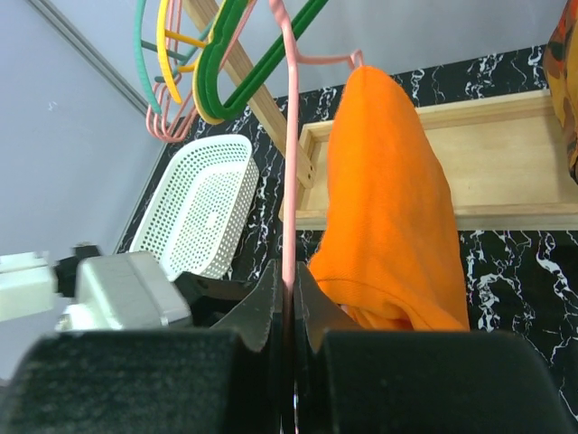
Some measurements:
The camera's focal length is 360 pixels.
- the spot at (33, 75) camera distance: 826 millimetres
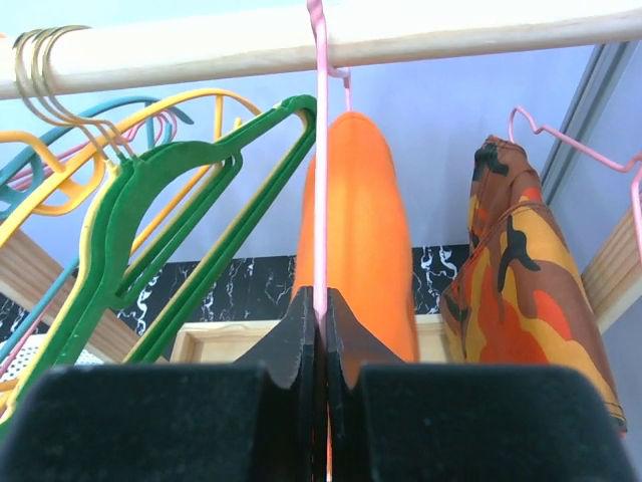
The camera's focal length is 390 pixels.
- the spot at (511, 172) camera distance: 397 millimetres
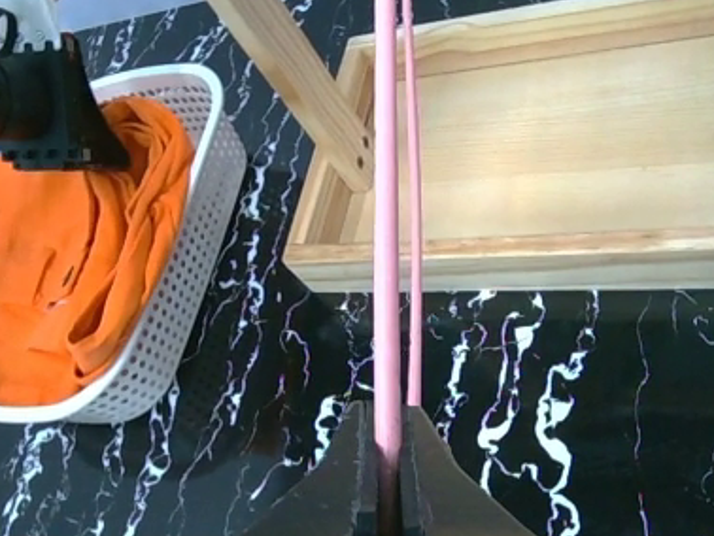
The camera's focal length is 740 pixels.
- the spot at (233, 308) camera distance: 656 millimetres
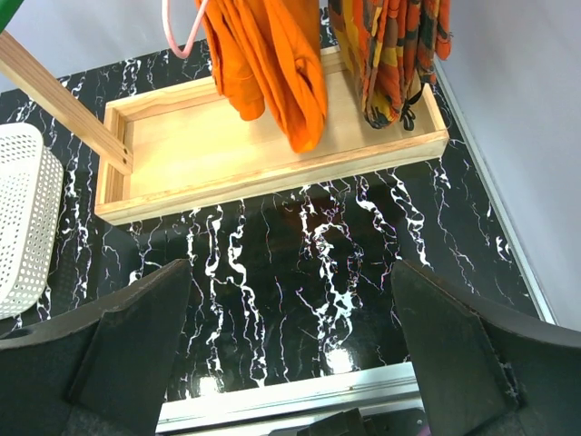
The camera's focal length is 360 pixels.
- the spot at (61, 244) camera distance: 621 millimetres
